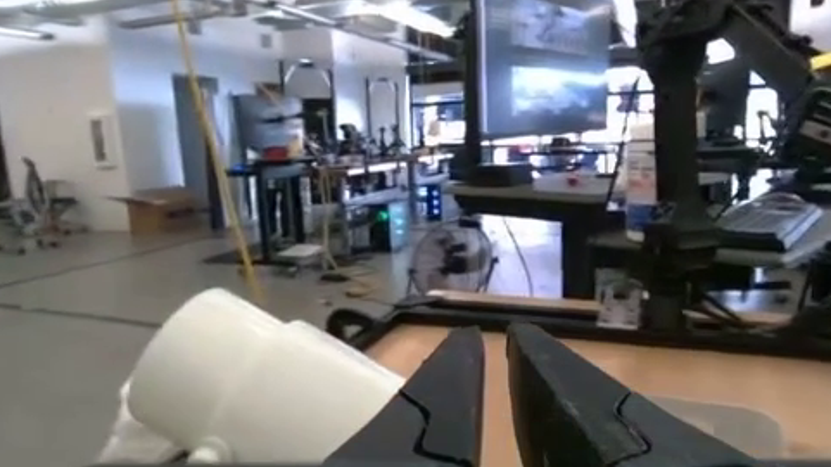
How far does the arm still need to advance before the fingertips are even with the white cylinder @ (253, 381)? 6.3 in
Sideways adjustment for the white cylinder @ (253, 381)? 4.3 in left
